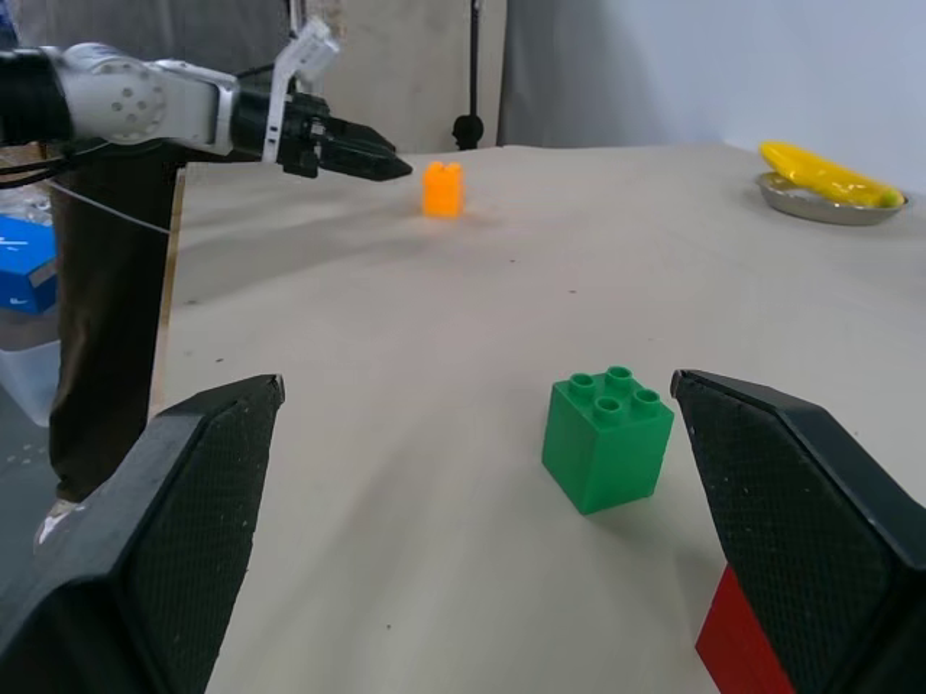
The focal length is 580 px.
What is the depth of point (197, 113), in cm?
39.3
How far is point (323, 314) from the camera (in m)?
0.340
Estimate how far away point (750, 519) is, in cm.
8.0
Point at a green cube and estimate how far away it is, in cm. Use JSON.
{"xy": [609, 425], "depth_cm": 19.6}
